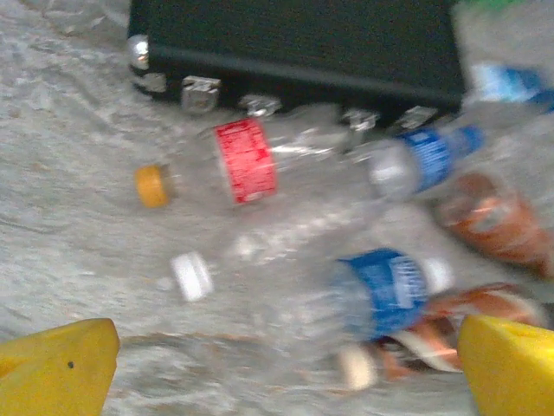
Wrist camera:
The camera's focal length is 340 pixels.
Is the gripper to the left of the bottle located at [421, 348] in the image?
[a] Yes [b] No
a
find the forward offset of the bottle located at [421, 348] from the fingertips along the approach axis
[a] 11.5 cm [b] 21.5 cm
a
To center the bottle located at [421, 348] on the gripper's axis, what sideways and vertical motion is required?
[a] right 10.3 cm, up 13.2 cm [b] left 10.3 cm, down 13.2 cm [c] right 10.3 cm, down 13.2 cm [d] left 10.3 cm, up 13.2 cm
c
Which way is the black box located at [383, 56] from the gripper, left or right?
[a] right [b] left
a
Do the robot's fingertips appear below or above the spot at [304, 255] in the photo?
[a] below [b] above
a
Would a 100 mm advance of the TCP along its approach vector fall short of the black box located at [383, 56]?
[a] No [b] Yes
b
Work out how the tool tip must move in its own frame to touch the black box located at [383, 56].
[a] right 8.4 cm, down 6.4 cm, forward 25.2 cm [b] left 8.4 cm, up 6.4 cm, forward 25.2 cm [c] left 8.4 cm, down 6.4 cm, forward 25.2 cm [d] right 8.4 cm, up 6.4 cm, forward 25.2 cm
d
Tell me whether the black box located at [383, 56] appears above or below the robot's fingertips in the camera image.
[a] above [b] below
a
